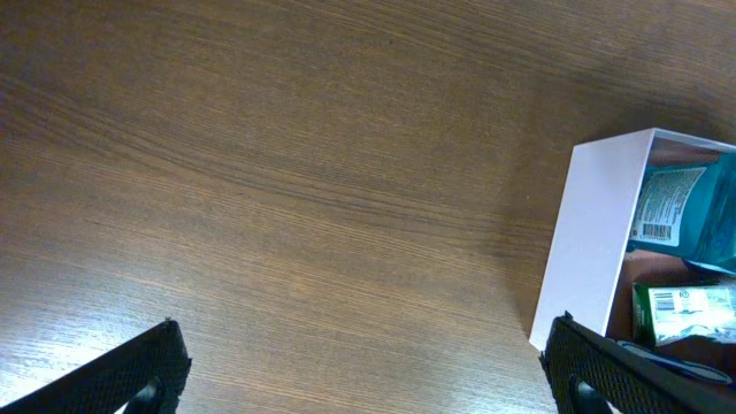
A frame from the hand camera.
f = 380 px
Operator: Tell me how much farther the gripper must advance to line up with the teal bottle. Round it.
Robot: approximately 15 cm
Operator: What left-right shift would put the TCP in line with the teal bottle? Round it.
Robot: right by 21 cm
